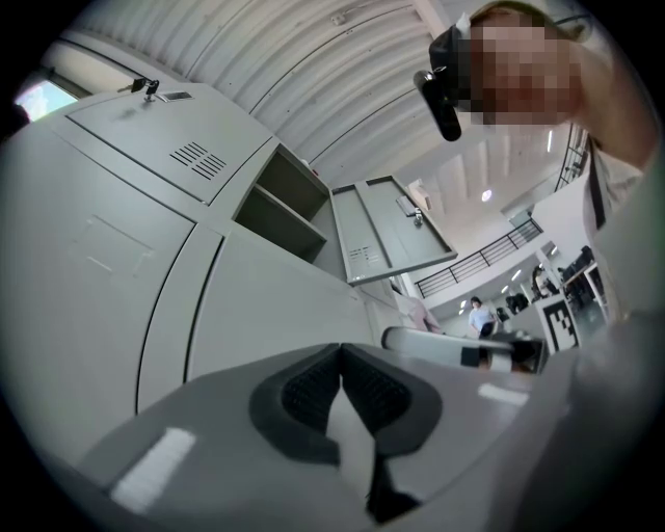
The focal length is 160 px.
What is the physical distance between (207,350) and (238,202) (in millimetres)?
181

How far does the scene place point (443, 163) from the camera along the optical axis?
1.211 meters

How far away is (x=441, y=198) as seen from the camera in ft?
10.964

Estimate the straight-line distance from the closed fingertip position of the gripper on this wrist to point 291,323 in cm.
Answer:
7.7

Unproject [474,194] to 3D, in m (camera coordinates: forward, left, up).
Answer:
(3.148, -3.714, 1.909)

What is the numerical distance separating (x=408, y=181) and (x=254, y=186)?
158.2cm

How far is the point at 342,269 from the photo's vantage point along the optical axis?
369 millimetres

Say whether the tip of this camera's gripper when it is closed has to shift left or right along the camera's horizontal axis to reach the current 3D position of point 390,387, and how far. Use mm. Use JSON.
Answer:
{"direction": "right", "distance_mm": 18}

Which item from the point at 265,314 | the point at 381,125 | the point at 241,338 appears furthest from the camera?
the point at 381,125

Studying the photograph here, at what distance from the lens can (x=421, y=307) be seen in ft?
3.542

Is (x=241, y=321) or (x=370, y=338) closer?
(x=241, y=321)

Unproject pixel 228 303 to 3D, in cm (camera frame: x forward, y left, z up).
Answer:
(11.7, 9.2, -3.2)

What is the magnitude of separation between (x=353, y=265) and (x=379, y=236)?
0.104 metres

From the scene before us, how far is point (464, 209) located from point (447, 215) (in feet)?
1.931

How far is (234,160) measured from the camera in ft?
0.678

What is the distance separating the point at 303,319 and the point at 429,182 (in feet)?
13.441

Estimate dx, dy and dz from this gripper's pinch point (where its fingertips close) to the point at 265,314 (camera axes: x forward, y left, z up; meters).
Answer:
(0.032, 0.076, 0.006)

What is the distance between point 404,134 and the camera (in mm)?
1193

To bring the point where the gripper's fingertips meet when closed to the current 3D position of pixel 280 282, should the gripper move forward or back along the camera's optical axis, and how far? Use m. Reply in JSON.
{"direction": "forward", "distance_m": 0.067}

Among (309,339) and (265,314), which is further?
(309,339)

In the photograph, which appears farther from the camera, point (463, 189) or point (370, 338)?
point (463, 189)

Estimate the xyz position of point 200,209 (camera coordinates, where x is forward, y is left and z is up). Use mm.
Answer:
(131, 144, 60)

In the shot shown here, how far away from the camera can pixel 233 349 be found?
10.2cm

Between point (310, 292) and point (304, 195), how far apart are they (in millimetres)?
485

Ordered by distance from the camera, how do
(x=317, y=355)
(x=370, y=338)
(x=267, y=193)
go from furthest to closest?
(x=267, y=193), (x=370, y=338), (x=317, y=355)

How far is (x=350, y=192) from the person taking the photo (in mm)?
546

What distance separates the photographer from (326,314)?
217 millimetres
